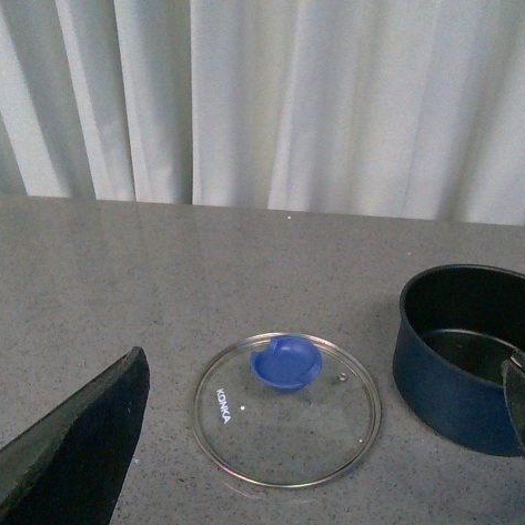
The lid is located 30.4 centimeters from the end effector's fingertips.
